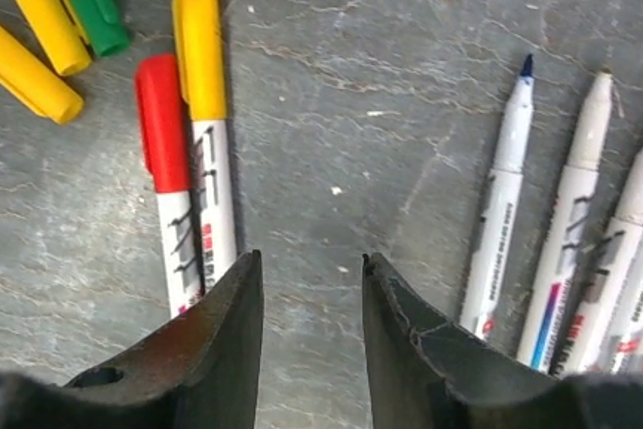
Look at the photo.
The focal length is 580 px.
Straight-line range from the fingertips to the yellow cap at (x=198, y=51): 75 millimetres.
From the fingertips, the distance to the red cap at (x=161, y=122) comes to 68 millimetres.
